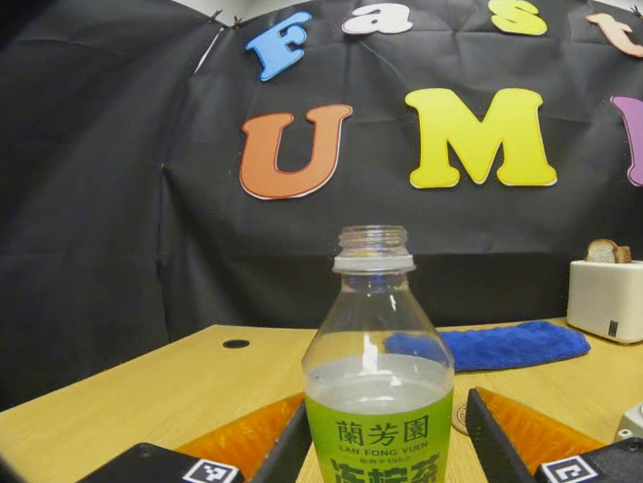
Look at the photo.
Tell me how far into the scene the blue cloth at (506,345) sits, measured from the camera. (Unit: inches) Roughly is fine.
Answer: 15 inches
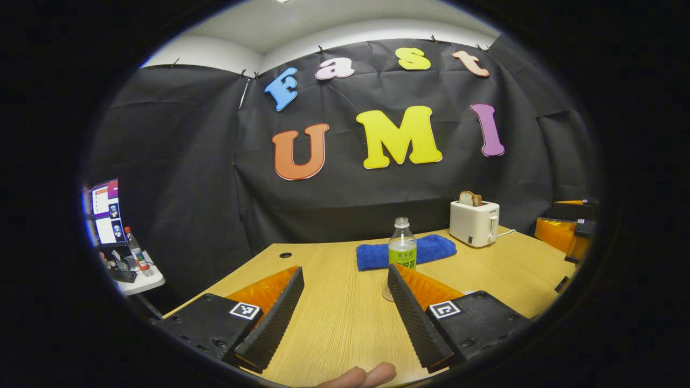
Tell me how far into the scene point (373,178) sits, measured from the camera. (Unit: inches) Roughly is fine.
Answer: 27 inches
